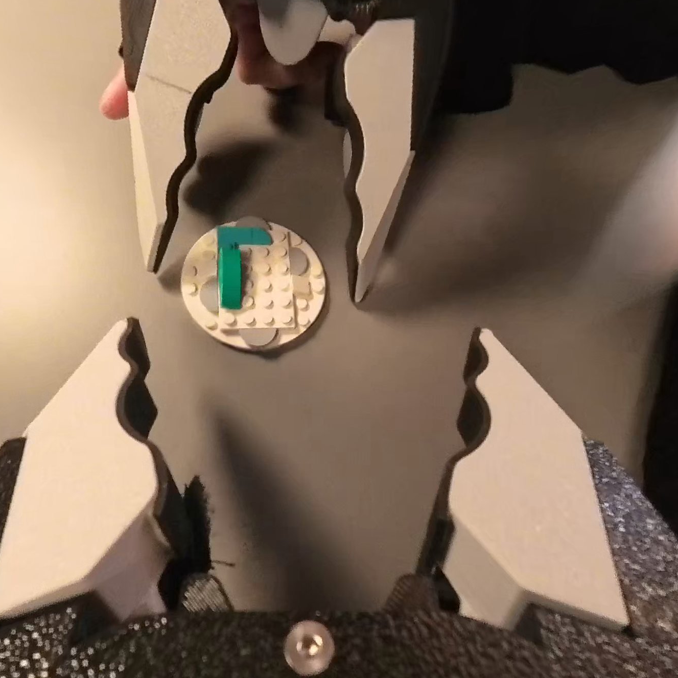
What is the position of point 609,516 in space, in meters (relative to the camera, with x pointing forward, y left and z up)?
(0.073, -0.045, -0.031)

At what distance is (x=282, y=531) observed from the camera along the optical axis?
0.506ft

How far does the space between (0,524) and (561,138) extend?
1.039 feet

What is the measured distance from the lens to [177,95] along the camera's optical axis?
143 mm

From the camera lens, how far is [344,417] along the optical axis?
0.578 feet

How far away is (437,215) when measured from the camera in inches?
8.90

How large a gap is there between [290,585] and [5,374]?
0.448ft

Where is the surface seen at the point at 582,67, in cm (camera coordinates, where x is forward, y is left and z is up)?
(28.9, -15.3, 17.2)

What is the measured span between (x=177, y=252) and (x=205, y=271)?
16mm

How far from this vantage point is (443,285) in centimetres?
21.2

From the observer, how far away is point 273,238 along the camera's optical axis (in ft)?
0.633

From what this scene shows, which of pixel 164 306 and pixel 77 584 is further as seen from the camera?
pixel 164 306

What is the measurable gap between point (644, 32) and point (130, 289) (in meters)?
0.307

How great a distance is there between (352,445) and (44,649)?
5.21 inches

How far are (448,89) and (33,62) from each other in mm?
219

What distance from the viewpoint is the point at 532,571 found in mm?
63

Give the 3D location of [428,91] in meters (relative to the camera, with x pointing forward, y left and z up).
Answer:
(0.159, -0.031, 0.089)

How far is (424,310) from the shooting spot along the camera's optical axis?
0.670 ft

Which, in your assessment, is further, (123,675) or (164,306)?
(164,306)

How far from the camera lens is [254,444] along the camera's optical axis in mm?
163
